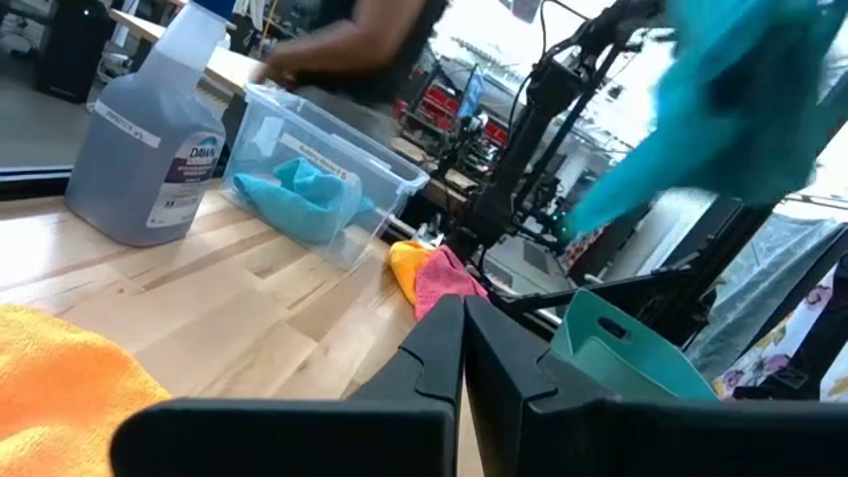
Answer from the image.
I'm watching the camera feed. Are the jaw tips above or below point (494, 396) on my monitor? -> Above.
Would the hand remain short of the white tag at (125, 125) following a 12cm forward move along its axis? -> Yes.
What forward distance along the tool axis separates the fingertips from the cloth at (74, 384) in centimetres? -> 10.0
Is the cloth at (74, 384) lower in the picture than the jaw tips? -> Yes.
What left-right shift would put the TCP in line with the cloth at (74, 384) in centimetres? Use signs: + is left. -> 21.0
